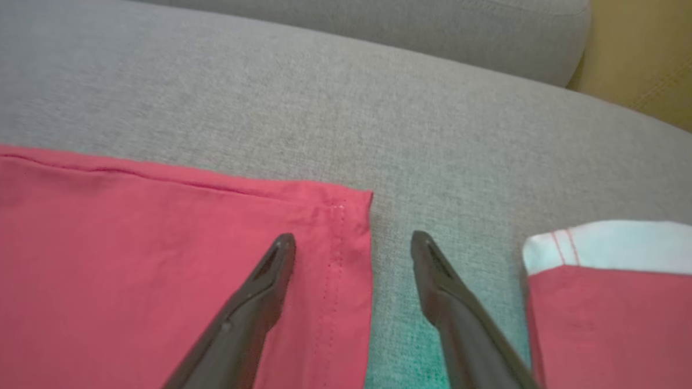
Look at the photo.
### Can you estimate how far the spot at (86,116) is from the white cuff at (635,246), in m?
0.249

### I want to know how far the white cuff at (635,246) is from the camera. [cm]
9.8

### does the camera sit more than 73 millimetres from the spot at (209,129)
Yep.

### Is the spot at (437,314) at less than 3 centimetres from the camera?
Nope.

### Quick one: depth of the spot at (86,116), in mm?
146

